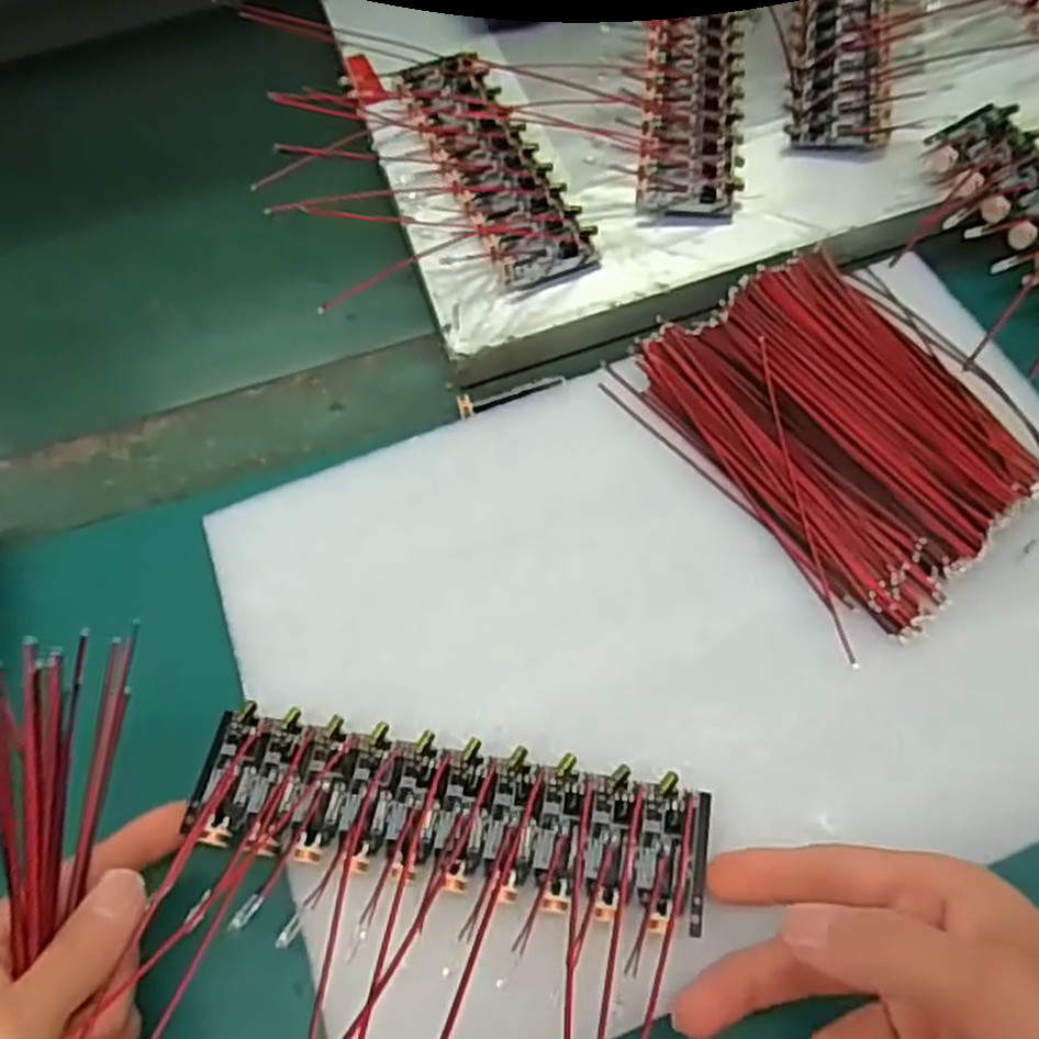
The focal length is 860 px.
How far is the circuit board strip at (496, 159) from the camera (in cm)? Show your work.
Edges: (432, 60), (564, 279)
Physical size ~ 12.1 cm
Size in pixels = sqrt((564 - 432)**2 + (279 - 60)**2) = 256 px
Depth = focal length * physical size / size in pixels = 860 * 12.1 / 256 = 40.6 cm
